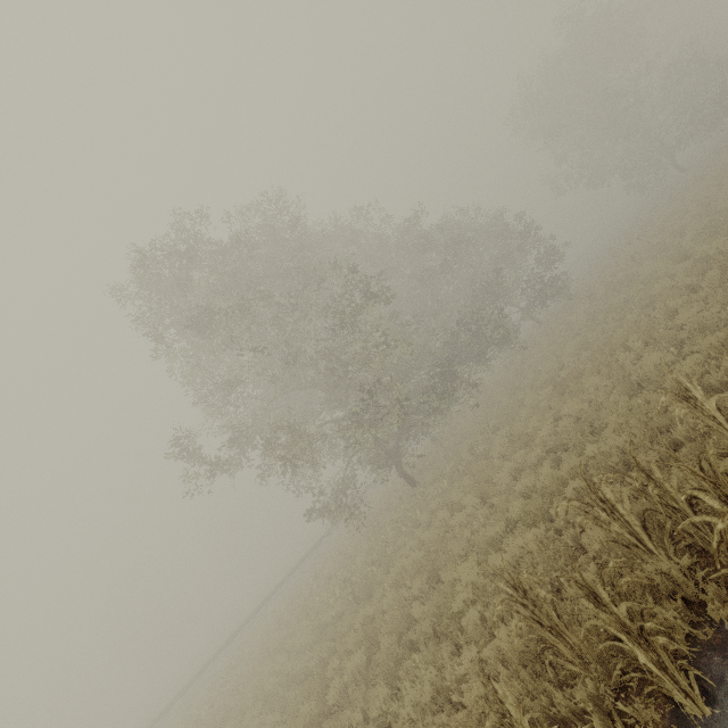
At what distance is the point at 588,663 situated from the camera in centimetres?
434

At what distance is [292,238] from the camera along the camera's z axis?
18.0 meters

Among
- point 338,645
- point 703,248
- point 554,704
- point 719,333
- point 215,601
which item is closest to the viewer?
point 554,704

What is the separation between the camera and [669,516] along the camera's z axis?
14.6ft

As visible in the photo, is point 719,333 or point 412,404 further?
point 412,404

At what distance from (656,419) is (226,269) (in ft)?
48.7

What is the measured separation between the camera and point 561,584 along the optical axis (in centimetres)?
572

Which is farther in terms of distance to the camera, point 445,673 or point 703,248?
point 703,248

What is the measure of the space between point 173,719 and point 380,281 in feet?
88.5

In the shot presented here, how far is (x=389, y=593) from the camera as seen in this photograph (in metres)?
10.2

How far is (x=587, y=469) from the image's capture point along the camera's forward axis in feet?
25.7

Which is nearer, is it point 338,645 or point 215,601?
point 338,645

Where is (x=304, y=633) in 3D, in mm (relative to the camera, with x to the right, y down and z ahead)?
(-2317, 10439, 14125)

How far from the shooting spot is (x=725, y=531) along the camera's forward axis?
2.98m

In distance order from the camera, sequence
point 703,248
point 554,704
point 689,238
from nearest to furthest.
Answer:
point 554,704 → point 703,248 → point 689,238

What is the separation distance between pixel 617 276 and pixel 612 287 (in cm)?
208

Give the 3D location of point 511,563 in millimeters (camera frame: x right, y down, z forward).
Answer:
(2857, 3871, 7059)
